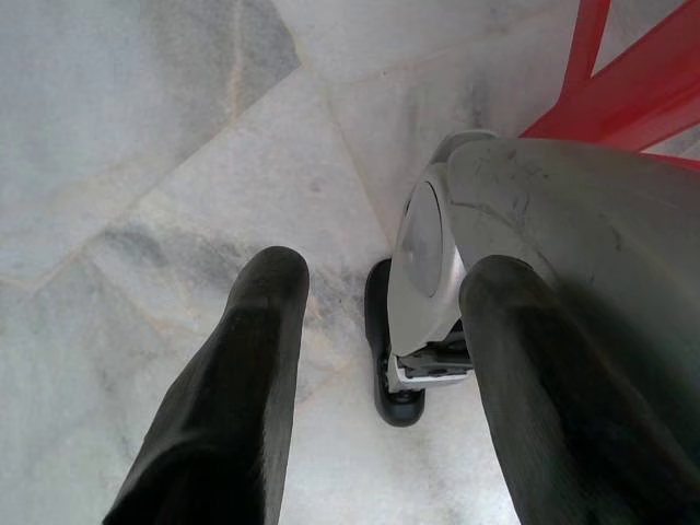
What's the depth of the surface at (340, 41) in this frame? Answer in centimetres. 56.6 centimeters.
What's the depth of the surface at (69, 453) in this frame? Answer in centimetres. 56.0 centimeters.
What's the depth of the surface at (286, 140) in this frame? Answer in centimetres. 56.3 centimeters.
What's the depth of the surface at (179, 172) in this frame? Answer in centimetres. 56.4 centimeters.
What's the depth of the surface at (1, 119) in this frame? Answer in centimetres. 56.6 centimeters.
